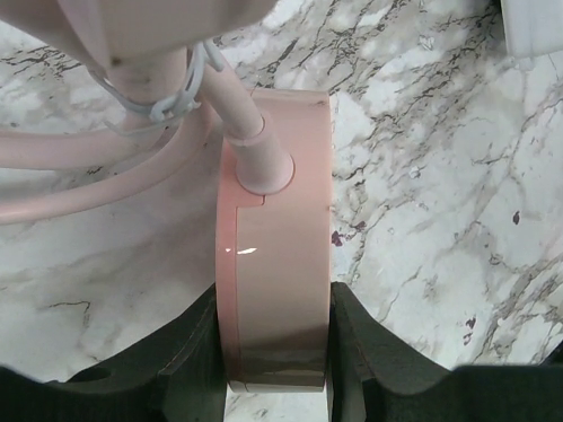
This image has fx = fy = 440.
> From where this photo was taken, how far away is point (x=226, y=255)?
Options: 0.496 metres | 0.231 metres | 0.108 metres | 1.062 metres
0.108 metres
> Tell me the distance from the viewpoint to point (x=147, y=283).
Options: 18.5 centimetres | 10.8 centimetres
18.5 centimetres
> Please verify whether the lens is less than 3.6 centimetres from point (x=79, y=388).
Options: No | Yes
No
